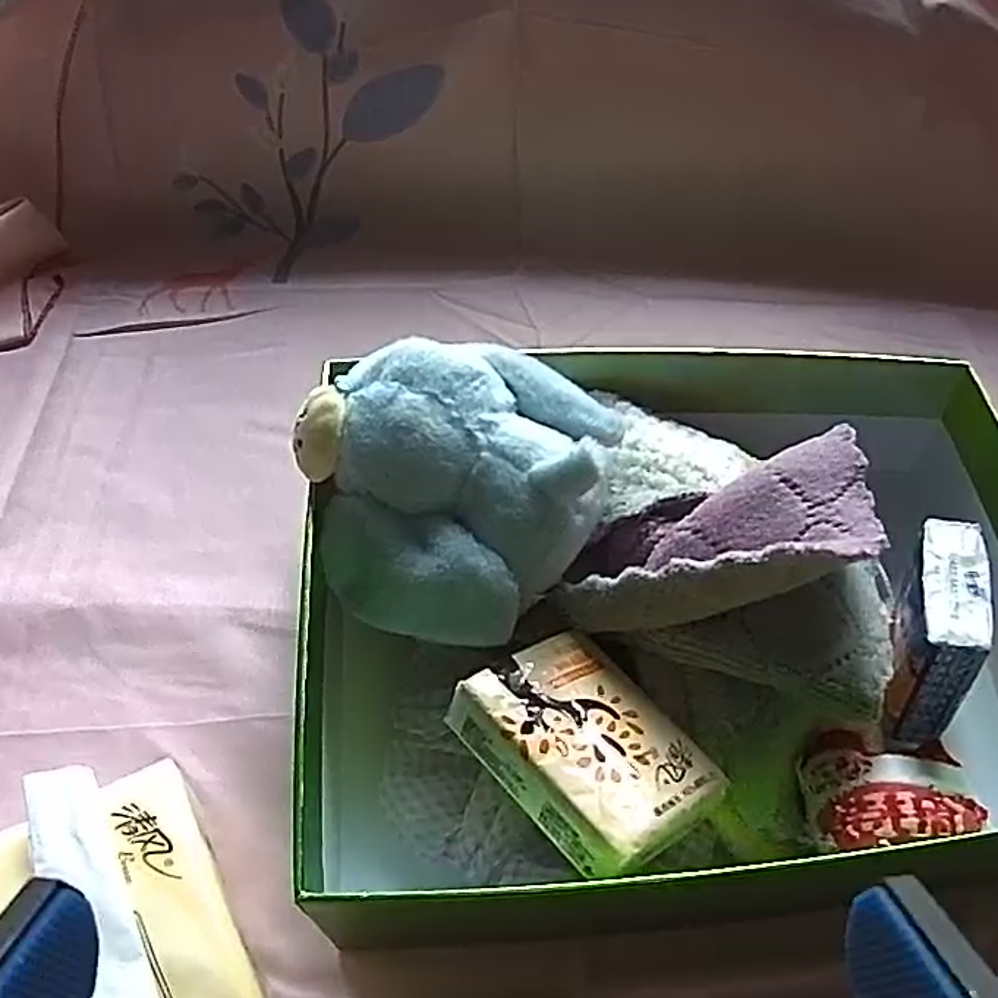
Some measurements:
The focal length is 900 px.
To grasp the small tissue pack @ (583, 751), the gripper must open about 2.0 inches.
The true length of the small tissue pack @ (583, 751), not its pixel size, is 2.9 inches.
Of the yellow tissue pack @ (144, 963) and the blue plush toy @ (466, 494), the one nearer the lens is the yellow tissue pack.
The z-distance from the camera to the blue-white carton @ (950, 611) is 10.4 inches.
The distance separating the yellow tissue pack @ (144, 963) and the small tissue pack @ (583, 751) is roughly 5.4 inches.
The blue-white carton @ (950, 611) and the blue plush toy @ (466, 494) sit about 6.3 inches from each other.
